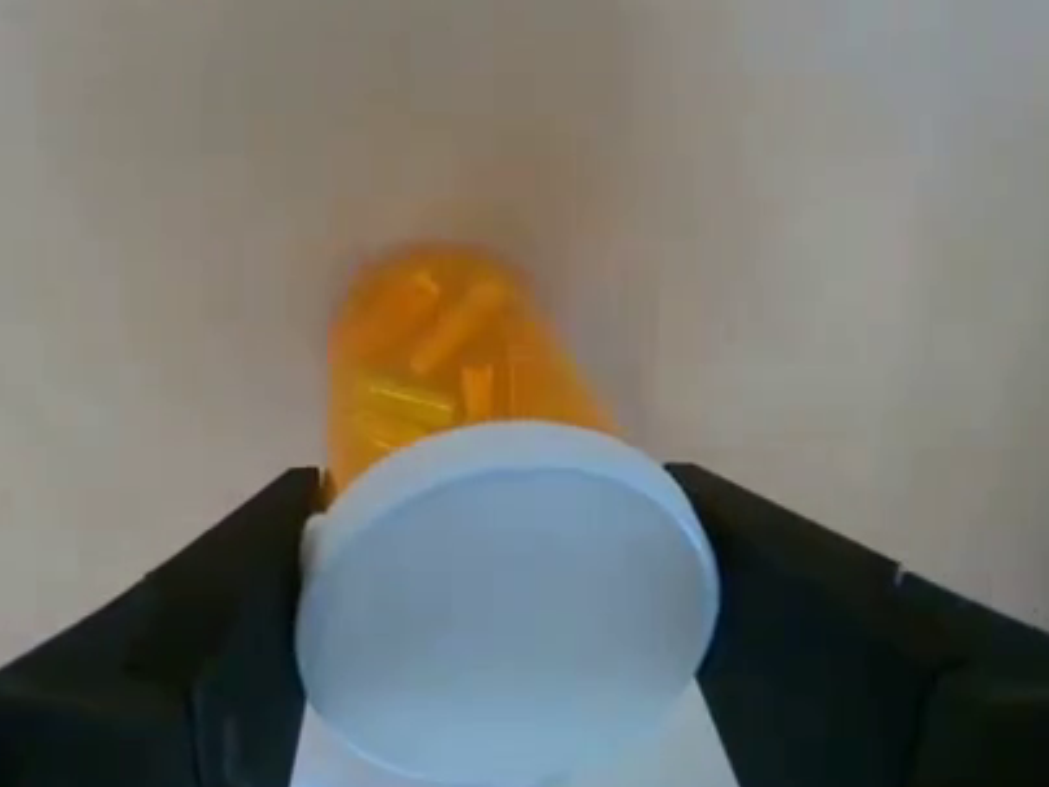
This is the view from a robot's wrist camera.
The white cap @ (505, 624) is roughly 4.1 centimeters across.
